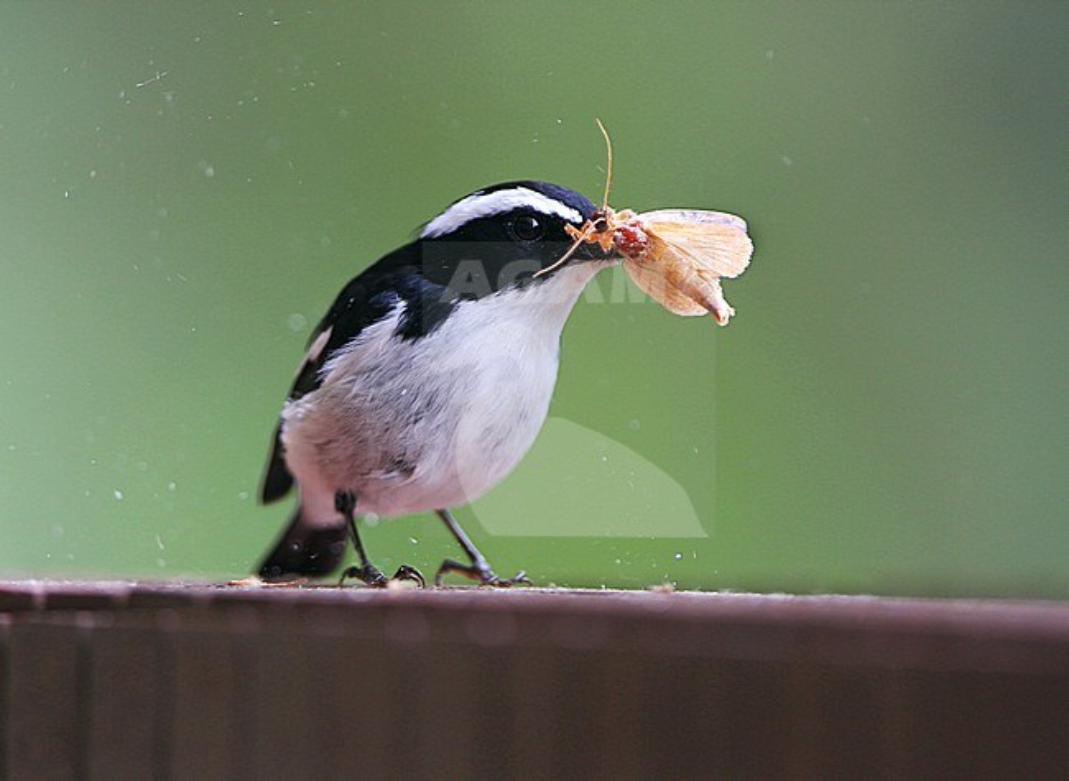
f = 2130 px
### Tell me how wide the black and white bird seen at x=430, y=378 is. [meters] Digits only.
0.048

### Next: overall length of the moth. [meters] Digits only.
0.033

